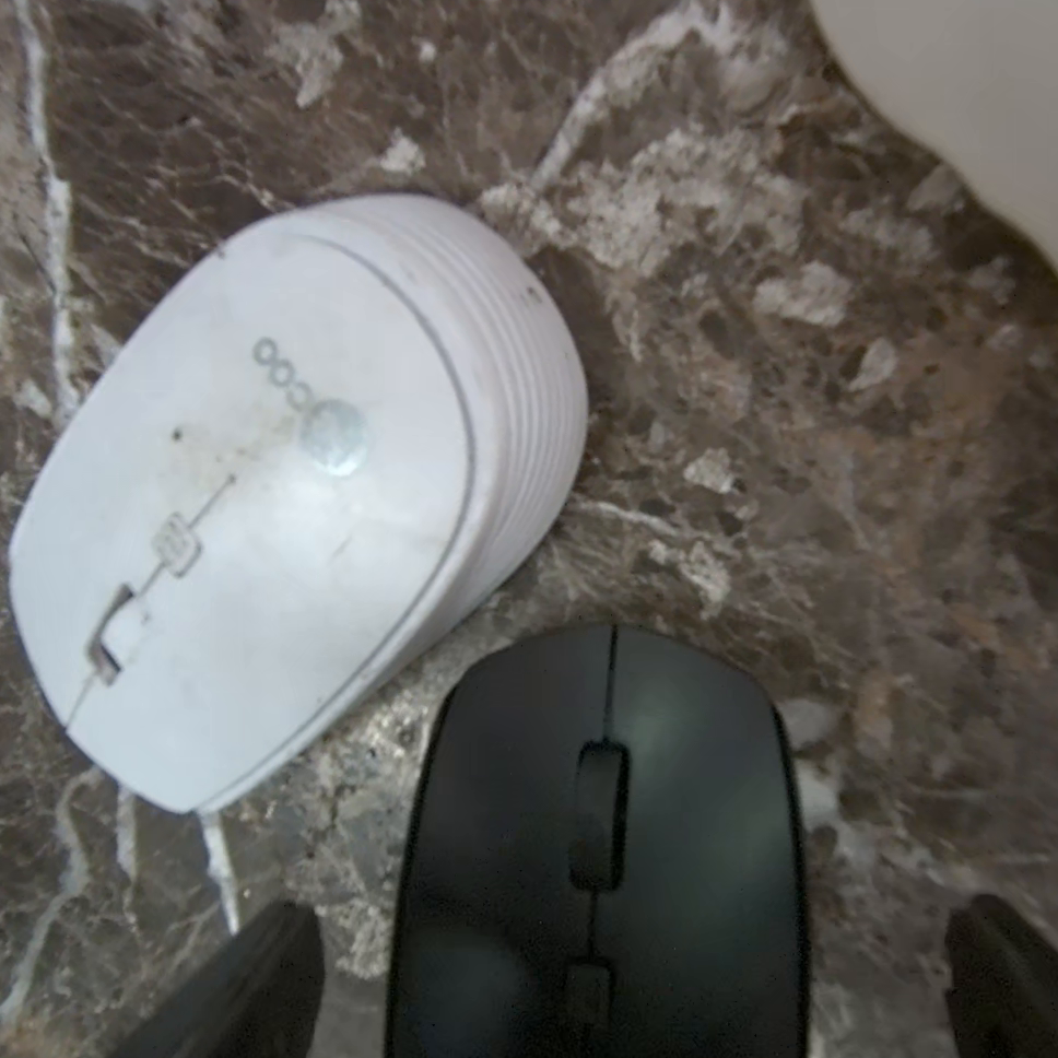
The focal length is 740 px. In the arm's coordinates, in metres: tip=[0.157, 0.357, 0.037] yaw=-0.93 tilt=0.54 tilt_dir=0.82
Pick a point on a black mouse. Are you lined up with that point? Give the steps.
Black mouse: at (597, 957)
Going straight down, the gripper lands at: (625, 945)
Offset right in the picture ≈ -0.003 m
Offset up in the picture ≈ -0.001 m
Picture right, in the arm's axes = (cos(yaw), sin(yaw)) = (cos(-0.93), sin(-0.93)) = (0.598, -0.802)
Picture up, in the arm's axes = (-sin(yaw), cos(yaw)) = (0.802, 0.598)
Move = offset right * picture right + offset up * picture up = -0.003 * (0.598, -0.802) + (-0.001) * (0.802, 0.598) = (-0.003, 0.002) m
Target = tip + move = (0.157, 0.357) + (-0.003, 0.002) = (0.154, 0.359) m
Length of the move = sqrt((-0.003)^2 + 0.002^2) = 0.004 m
Lined up (within 0.02 m)? 0.004 < 0.02, so yes
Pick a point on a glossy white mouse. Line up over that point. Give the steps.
Glossy white mouse: at (313, 466)
Going straight down, the gripper lands at: (625, 945)
Offset right in the picture ≈ -0.041 m
Offset up in the picture ≈ 0.058 m
Picture right, in the arm's axes = (cos(yaw), sin(yaw)) = (cos(-0.93), sin(-0.93)) = (0.598, -0.802)
Picture up, in the arm's axes = (-sin(yaw), cos(yaw)) = (0.802, 0.598)
Move = offset right * picture right + offset up * picture up = -0.041 * (0.598, -0.802) + 0.058 * (0.802, 0.598) = (0.022, 0.068) m
Target = tip + move = (0.157, 0.357) + (0.022, 0.068) = (0.179, 0.425) m
Length of the move = sqrt(0.022^2 + 0.068^2) = 0.071 m
Already lined up (within 0.02 m)? 0.071 >= 0.02, so no
